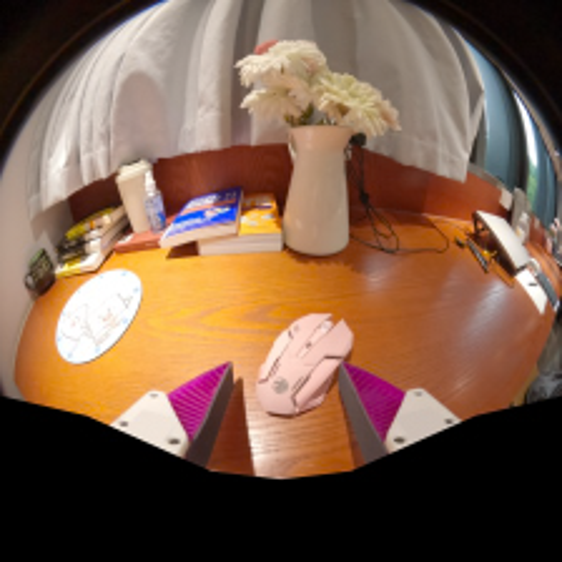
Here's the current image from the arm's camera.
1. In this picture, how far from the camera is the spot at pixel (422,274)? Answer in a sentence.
The spot at pixel (422,274) sits 13.3 inches from the camera.
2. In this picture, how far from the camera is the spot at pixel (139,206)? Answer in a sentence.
The spot at pixel (139,206) sits 14.9 inches from the camera.
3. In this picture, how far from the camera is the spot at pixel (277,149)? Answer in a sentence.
The spot at pixel (277,149) sits 17.8 inches from the camera.
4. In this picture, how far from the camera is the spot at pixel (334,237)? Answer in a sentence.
The spot at pixel (334,237) sits 14.0 inches from the camera.
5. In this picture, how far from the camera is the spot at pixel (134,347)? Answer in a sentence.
The spot at pixel (134,347) sits 8.8 inches from the camera.
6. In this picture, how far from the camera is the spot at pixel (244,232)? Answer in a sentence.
The spot at pixel (244,232) sits 14.3 inches from the camera.
